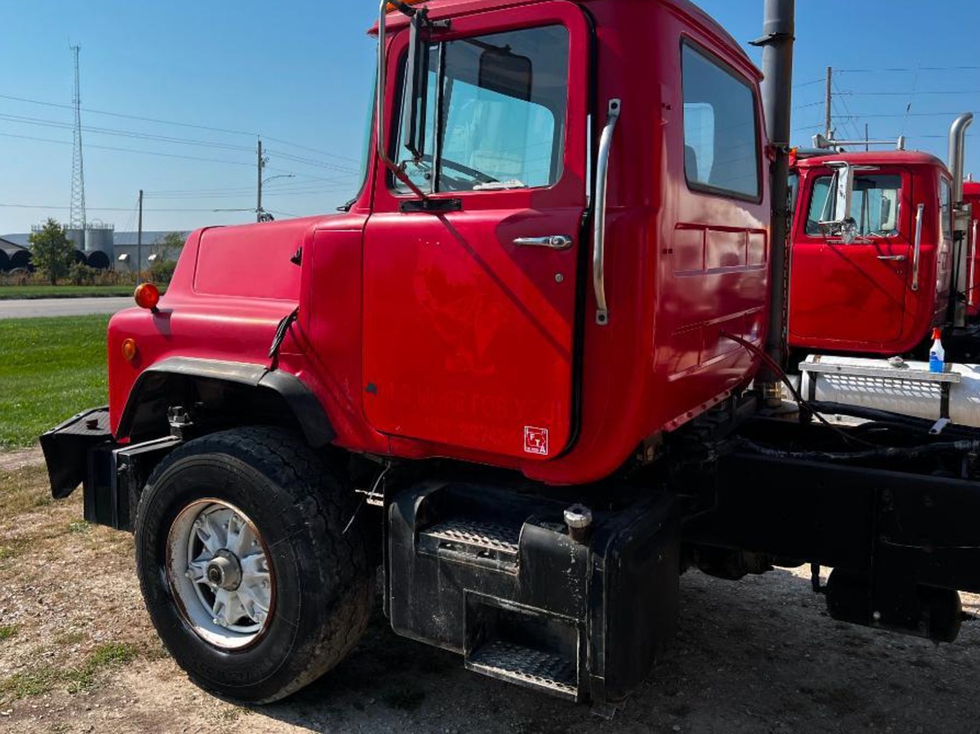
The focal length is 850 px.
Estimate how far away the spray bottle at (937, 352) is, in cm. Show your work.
Opposite edges: (937, 327), (936, 373)
Actual size ≈ 20.1 cm
Apparent size = sqrt((937 - 936)^2 + (373 - 327)^2) = 46 px
Distance = focal length * actual size / apparent size = 850 * 20.1 / 46 = 371.4 cm
